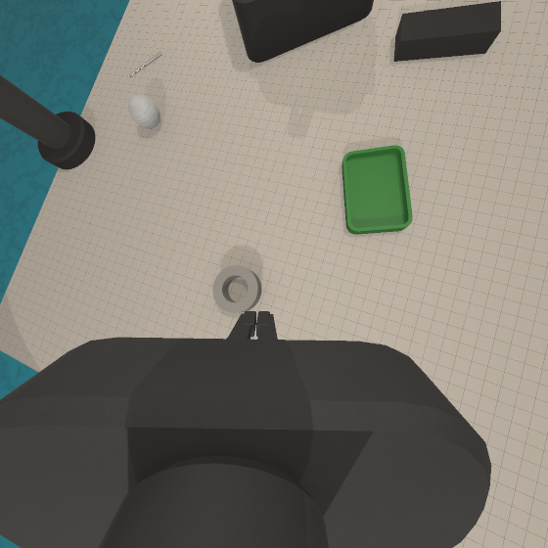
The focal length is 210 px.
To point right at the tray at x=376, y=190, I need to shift 13 cm right and 8 cm up.
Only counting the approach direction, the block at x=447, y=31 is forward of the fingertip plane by 20 cm.
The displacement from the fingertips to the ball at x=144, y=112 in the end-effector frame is 17 cm left, 19 cm up and 24 cm forward.
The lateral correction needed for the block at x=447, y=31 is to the right.
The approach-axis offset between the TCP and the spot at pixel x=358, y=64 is 24 cm.
